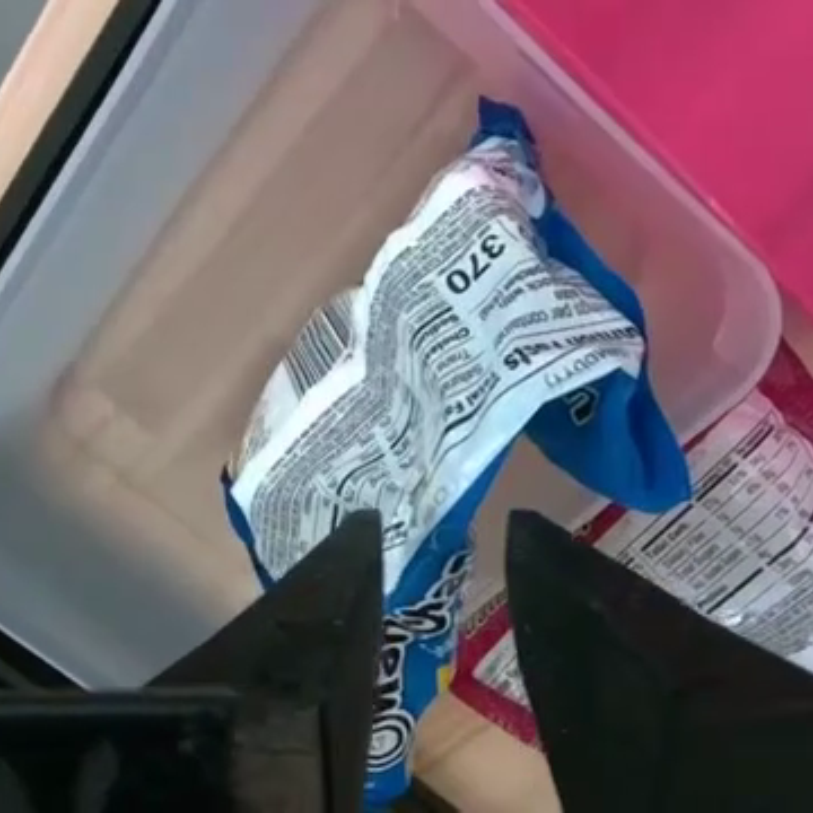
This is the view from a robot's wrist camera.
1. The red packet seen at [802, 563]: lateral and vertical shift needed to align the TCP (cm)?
right by 9.1, down by 3.8
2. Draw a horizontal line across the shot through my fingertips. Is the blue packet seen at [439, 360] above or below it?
above
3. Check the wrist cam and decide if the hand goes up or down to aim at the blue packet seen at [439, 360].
up
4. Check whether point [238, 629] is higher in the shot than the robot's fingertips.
no
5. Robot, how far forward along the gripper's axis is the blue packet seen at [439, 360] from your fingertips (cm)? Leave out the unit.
2.8
